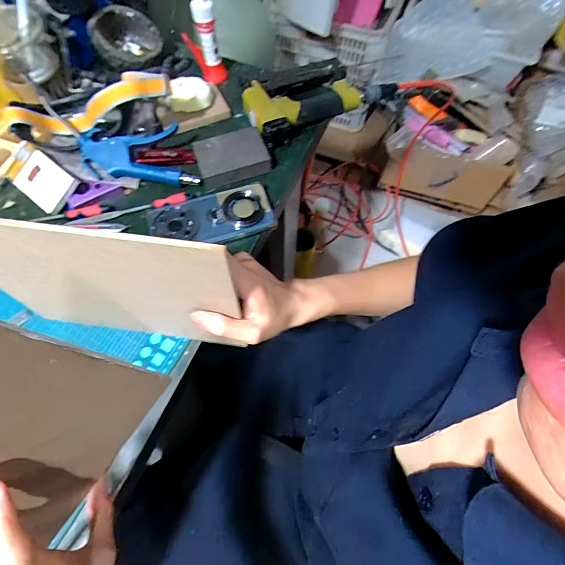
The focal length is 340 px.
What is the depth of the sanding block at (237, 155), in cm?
47.9
